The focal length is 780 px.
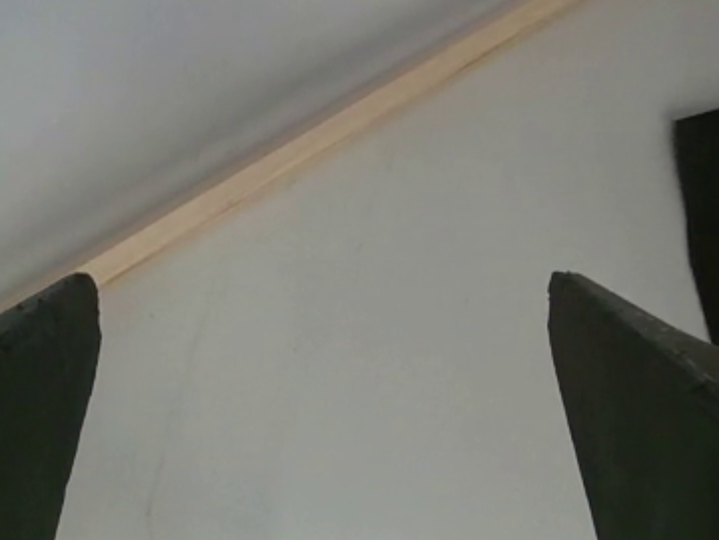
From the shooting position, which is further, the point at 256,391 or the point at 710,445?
the point at 256,391

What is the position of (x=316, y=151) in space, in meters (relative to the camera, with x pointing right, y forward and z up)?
(-0.020, 0.362, 0.056)

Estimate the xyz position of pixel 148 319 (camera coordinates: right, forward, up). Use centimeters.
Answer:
(-9.8, 36.2, -2.2)

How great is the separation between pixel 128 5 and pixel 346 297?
18.2 cm

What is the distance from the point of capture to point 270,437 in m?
0.37

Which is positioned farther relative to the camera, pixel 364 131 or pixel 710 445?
pixel 364 131

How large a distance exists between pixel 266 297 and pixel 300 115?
0.09 m

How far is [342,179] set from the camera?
0.39m

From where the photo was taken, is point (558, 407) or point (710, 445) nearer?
point (710, 445)

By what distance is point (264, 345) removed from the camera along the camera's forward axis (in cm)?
37.1

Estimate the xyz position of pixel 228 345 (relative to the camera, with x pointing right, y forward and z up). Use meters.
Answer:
(-0.062, 0.368, -0.035)

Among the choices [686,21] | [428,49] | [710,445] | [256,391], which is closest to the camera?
[710,445]

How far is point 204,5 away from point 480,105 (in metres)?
0.15

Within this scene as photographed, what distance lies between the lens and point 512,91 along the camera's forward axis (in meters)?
0.41

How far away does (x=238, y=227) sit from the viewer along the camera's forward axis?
375mm

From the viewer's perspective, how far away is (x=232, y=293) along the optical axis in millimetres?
371

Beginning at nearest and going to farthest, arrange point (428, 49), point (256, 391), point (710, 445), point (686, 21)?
point (710, 445)
point (256, 391)
point (428, 49)
point (686, 21)

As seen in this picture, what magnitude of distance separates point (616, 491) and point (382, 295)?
26.6cm

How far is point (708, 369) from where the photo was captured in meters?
0.10

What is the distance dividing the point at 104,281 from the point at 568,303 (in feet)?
0.81

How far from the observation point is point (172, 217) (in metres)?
0.34

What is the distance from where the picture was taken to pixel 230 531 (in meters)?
0.36

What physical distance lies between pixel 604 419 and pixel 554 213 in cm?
29.3
